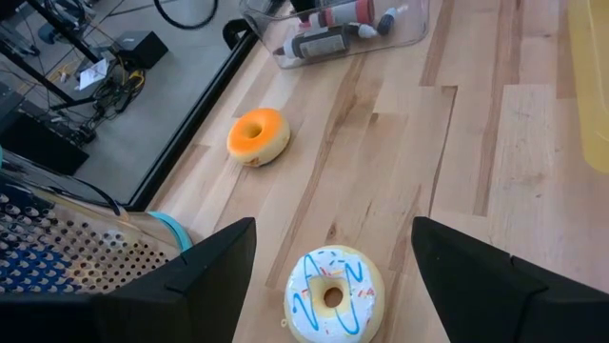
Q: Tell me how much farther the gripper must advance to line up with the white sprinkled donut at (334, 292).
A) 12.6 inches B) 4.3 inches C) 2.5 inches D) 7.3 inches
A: B) 4.3 inches
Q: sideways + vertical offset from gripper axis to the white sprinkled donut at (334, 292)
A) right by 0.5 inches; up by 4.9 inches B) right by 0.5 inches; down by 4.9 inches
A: B) right by 0.5 inches; down by 4.9 inches
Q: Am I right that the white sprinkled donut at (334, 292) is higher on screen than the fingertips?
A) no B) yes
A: A) no
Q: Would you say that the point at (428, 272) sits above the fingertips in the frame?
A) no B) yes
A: A) no
